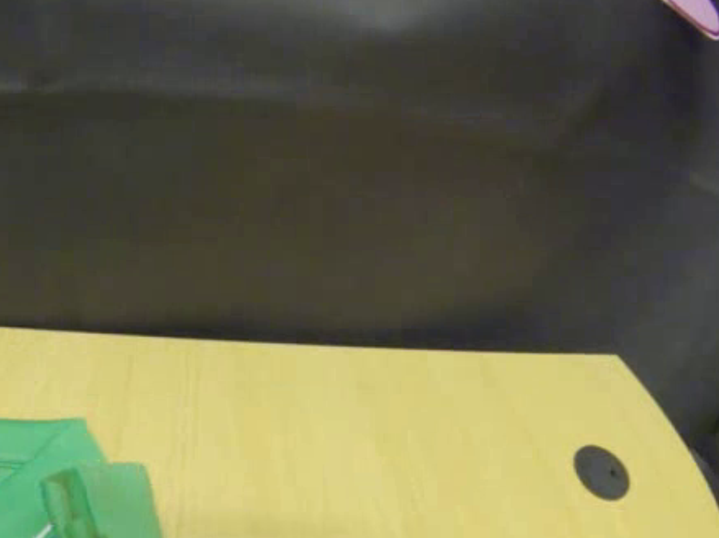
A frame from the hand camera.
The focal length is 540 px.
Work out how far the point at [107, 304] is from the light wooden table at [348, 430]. My estimate is 192 mm.
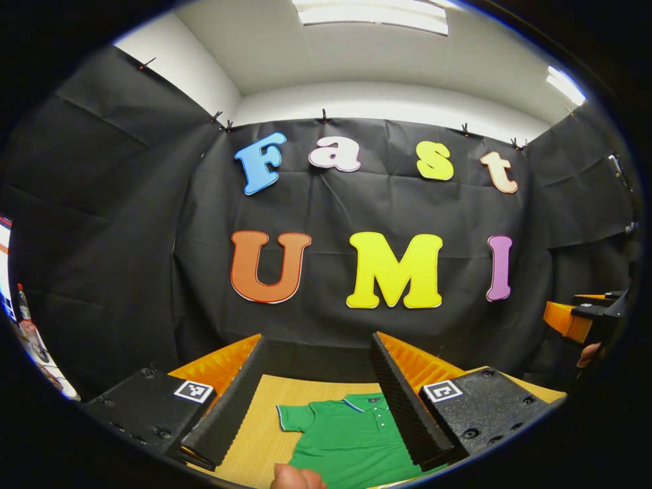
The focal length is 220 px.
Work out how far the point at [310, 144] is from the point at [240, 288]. My estimate is 860 mm.
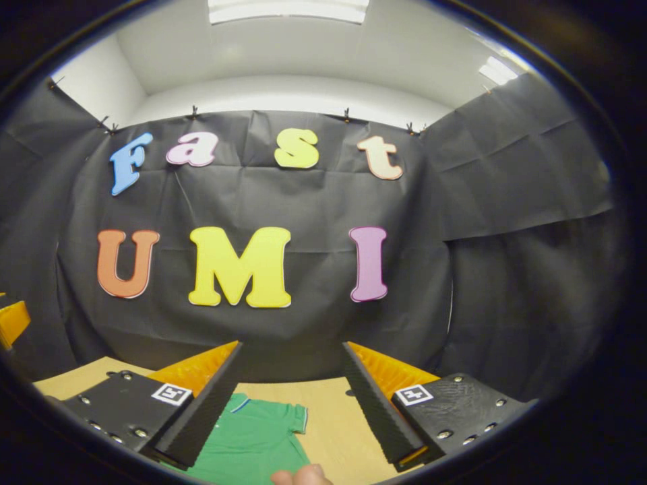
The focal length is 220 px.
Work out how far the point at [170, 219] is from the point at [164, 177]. My estimate is 253 mm.
